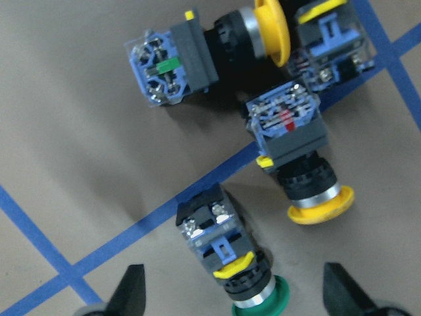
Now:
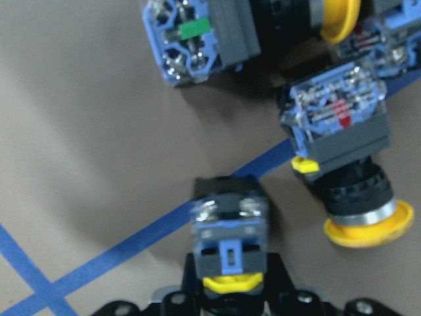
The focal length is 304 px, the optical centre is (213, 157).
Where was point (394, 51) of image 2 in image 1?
[322, 72]
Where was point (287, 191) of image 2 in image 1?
[257, 183]
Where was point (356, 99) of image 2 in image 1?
[297, 108]
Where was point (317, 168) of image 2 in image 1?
[271, 164]
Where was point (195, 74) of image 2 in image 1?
[171, 98]
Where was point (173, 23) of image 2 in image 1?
[152, 62]
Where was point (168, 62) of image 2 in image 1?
[150, 91]
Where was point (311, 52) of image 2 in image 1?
[267, 71]
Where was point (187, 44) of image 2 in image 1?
[164, 77]
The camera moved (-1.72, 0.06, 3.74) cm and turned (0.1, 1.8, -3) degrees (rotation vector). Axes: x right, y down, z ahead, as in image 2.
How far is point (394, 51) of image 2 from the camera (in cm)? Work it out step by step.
Match in image 1: (322, 72)
Lens distortion: small
Corrected for the turn = (322, 72) rotated by (-0.1, -1.8, 3) degrees = (316, 79)
Shift in x = 316 - 394 = -78 px
Pixels from centre = 316 - 213 = 103 px
Depth = (focal length * move right - pixels from centre * move ahead) / shift = (304 * (-1.72) - 103 * 3.74) / (-78) = (-522.88 - 385.22) / (-78) = -908.1 / (-78) = 11.6 cm
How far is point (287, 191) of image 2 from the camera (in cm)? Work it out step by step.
Match in image 1: (257, 183)
Lens distortion: small
Corrected for the turn = (257, 183) rotated by (-0.1, -1.8, 3) degrees = (246, 185)
Shift in x = 246 - 287 = -41 px
Pixels from centre = 246 - 213 = 33 px
Depth = (focal length * move right - pixels from centre * move ahead) / shift = (304 * (-1.72) - 33 * 3.74) / (-41) = (-522.88 - 123.42) / (-41) = -646.3 / (-41) = 15.8 cm
